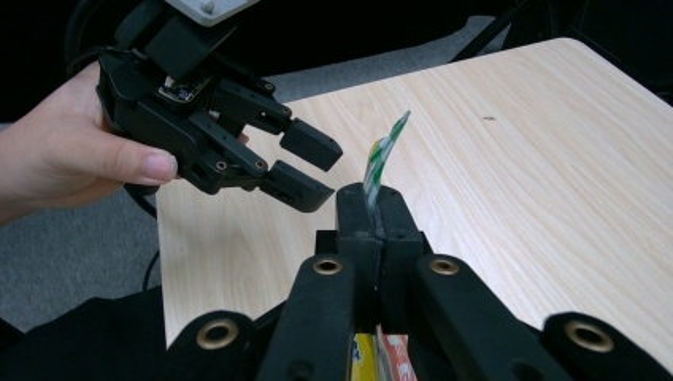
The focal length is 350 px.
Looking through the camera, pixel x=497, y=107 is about 419 mm away.
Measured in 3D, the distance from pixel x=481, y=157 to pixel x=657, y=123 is 224 mm.
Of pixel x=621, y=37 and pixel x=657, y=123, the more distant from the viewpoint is pixel x=621, y=37.
